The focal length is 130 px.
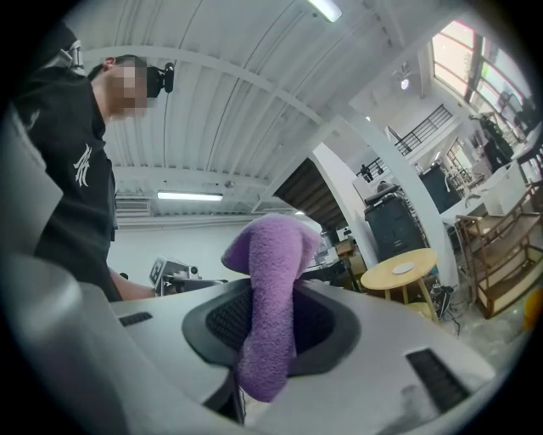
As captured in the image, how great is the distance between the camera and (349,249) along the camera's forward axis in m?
1.979

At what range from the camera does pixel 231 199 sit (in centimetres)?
295.9

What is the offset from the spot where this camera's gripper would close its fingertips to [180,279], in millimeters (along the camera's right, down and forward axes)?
(-153, 58, 81)

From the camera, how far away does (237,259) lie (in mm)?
106

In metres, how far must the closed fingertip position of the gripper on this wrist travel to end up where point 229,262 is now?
0.032

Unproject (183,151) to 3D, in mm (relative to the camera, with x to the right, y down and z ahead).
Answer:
(-1303, -966, 1597)

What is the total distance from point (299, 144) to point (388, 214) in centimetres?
171.0

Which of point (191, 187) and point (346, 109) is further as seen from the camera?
point (191, 187)

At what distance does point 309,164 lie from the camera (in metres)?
2.477

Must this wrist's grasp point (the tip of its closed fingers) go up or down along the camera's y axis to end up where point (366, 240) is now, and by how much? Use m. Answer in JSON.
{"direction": "down", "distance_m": 0.288}

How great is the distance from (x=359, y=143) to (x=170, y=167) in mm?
7299

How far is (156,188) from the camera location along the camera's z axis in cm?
192.6

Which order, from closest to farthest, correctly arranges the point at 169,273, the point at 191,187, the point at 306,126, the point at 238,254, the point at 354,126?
the point at 238,254 < the point at 169,273 < the point at 354,126 < the point at 306,126 < the point at 191,187

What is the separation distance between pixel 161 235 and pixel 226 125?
284.8 cm

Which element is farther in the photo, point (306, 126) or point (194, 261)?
point (194, 261)

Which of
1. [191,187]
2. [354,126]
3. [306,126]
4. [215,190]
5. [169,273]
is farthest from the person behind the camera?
[215,190]

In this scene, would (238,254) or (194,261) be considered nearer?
(238,254)

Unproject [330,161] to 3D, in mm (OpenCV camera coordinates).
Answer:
(1221, -1116, 2399)

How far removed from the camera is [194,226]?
120.82 inches

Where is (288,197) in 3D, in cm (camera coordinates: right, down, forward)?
(46.4, -48.3, 329.1)

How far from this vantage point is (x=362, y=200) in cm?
239.9

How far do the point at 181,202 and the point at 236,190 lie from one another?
1310mm

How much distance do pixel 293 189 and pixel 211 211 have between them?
2.254m

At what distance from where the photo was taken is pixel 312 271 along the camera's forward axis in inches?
59.24

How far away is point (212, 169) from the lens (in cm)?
210.7

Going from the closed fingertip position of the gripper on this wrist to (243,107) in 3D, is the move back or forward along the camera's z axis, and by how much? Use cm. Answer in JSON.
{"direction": "forward", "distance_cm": 124.1}

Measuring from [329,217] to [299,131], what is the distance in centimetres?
237.0
